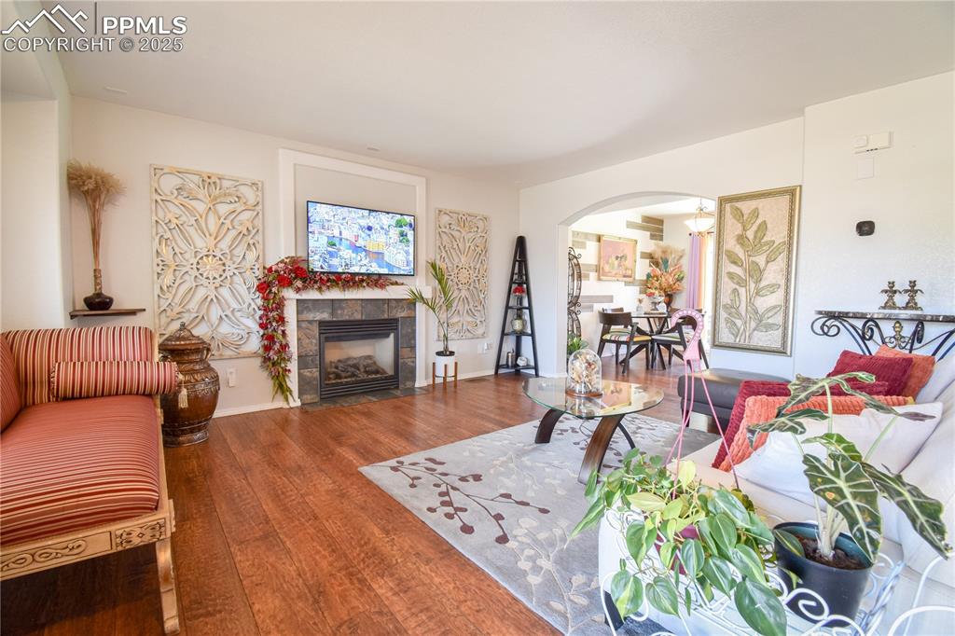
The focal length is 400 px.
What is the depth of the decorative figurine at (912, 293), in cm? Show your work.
Edge pixels: (914, 279), (911, 310)
Real size ≈ 19.5 cm
Apparent size = √((914 - 911)² + (310 - 279)²) = 31 px
Depth = focal length · real size / apparent size = 400 · 19.5 / 31 = 251.6 cm
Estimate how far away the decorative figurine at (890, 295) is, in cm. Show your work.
Edge pixels: (889, 280), (889, 309)
Real size ≈ 19.0 cm
Apparent size = 309 - 280 = 29 px
Depth = focal length · real size / apparent size = 400 · 19.0 / 29 = 262.1 cm
